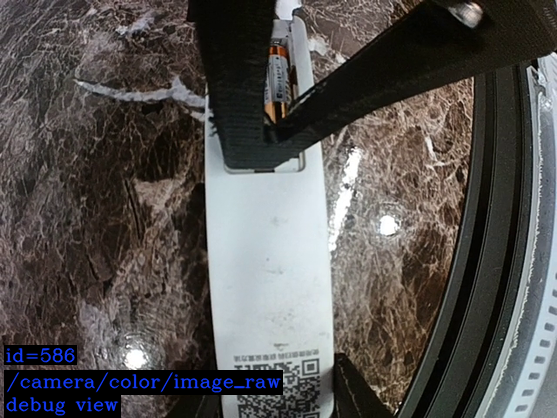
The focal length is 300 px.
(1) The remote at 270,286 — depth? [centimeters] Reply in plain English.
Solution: Roughly 8.1 cm.
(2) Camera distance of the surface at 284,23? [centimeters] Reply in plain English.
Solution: Depth: 9.5 cm.
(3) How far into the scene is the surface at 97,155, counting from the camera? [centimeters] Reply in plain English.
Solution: It's 9.8 cm away.
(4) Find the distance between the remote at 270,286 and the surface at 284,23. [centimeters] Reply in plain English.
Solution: Roughly 9.1 cm in a straight line.
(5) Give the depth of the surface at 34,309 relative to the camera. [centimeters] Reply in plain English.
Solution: Maybe 8.6 cm.
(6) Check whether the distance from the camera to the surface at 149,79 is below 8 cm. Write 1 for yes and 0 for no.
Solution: 0
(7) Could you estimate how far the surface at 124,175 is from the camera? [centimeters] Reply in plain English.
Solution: 9.9 cm.
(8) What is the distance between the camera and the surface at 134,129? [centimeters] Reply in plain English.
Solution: Maybe 10.1 cm.
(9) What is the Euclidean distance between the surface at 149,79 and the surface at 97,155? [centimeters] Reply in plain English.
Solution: 3.6 cm or so.
